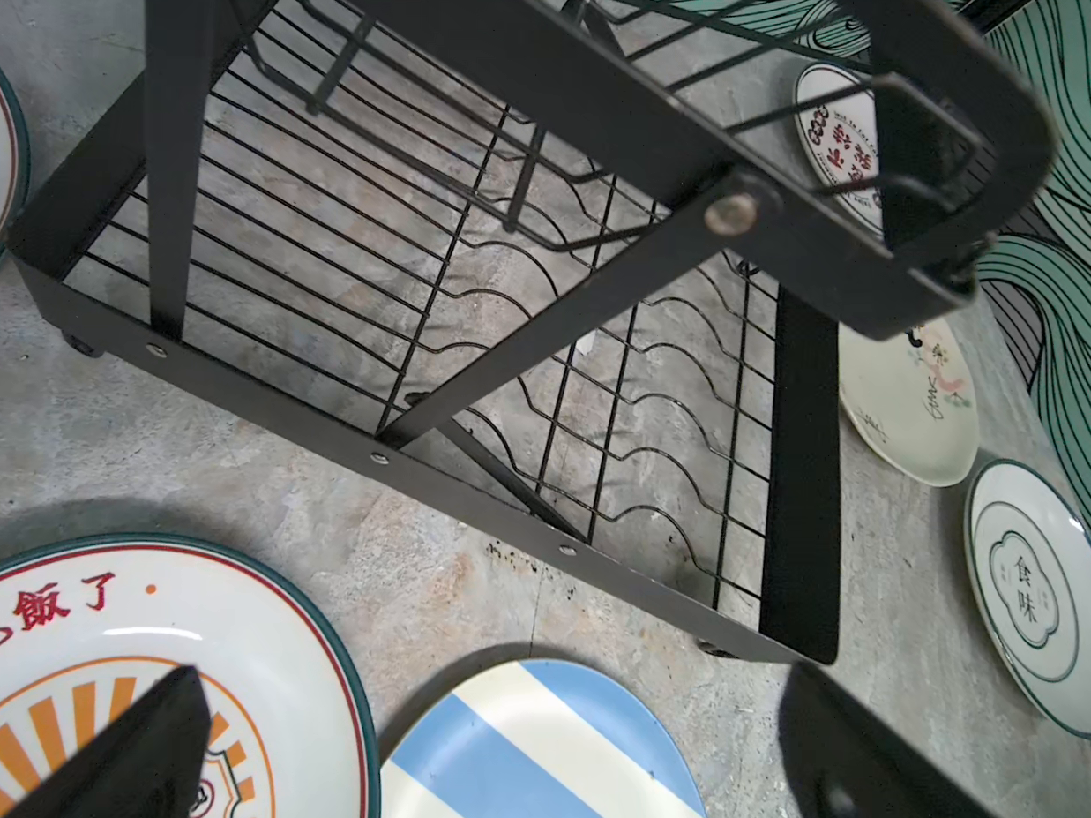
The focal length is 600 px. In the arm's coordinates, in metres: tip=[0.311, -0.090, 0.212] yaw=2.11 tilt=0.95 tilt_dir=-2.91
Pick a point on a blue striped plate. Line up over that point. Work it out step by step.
Blue striped plate: at (537, 769)
Going straight down, the gripper lands at: (313, 655)
Gap right in the image ≈ 0.114 m
Gap up in the image ≈ -0.049 m
Image right, in the arm's axes = (cos(yaw), sin(yaw)) = (cos(2.11), sin(2.11)) = (-0.513, 0.858)
Image up, in the arm's axes = (-sin(yaw), cos(yaw)) = (-0.858, -0.513)
Move = gap right · image right + gap up · image up = 0.114 · (-0.513, 0.858) + (-0.049) · (-0.858, -0.513) = (-0.016, 0.123) m
Goal = tip + move = (0.311, -0.090) + (-0.016, 0.123) = (0.295, 0.033) m
Distance to move = √((-0.016)² + 0.123²) = 0.124 m
Lined up to begin with (within 0.02 m)? 0.124 ≥ 0.02, so no
